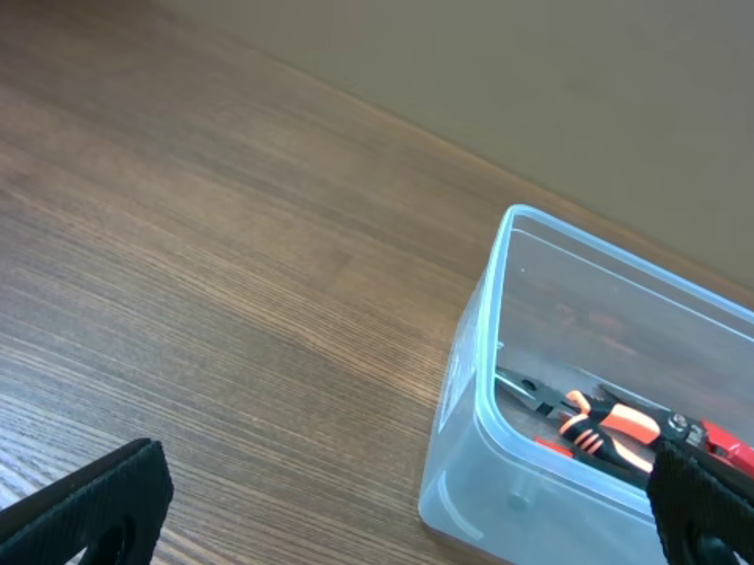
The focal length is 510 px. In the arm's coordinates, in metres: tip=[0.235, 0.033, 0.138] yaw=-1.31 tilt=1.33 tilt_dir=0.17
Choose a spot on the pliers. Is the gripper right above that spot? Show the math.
Pliers: at (610, 424)
Where the gripper would land: below the image
Gap right in the image ≈ 0.197 m
Gap up in the image ≈ 0.147 m
Image right, in the arm's axes = (cos(yaw), sin(yaw)) = (cos(-1.31), sin(-1.31)) = (0.258, -0.966)
Image up, in the arm's axes = (-sin(yaw), cos(yaw)) = (0.966, 0.258)
Move = gap right * image right + gap up * image up = 0.197 * (0.258, -0.966) + 0.147 * (0.966, 0.258) = (0.193, -0.152) m
Target = tip + move = (0.235, 0.033) + (0.193, -0.152) = (0.428, -0.119) m
Length of the move = sqrt(0.193^2 + (-0.152)^2) = 0.246 m
Lined up (within 0.02 m)? 0.246 >= 0.02, so no
